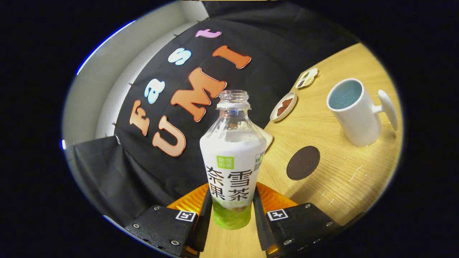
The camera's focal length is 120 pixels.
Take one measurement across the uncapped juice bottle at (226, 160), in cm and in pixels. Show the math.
Real size ≈ 5.3 cm
Edges: (204, 165), (264, 153)
Size in pixels = √((264 − 204)² + (165 − 153)²) = 61 px
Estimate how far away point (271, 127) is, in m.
0.562
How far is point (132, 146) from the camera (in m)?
0.810
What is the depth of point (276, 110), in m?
0.626
